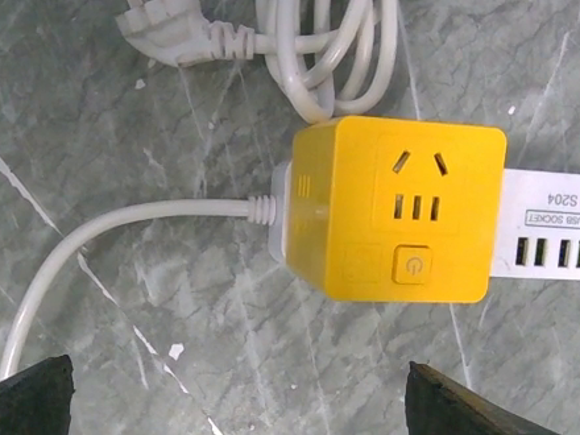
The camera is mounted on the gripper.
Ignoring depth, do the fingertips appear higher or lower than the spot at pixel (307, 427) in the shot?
higher
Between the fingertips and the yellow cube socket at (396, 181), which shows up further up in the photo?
the yellow cube socket at (396, 181)
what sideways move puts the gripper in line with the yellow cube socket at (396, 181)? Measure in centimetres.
right by 4.9
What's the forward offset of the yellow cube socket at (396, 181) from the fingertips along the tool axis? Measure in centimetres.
6.5
